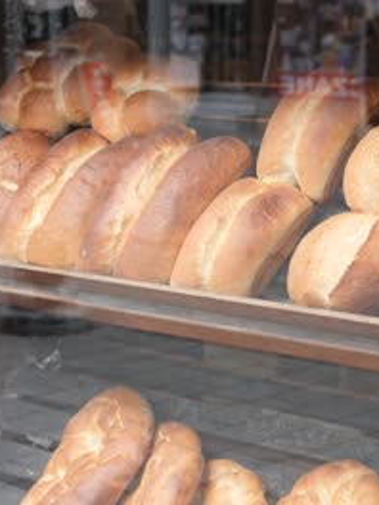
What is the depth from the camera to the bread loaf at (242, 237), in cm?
177.4
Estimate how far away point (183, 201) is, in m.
1.854
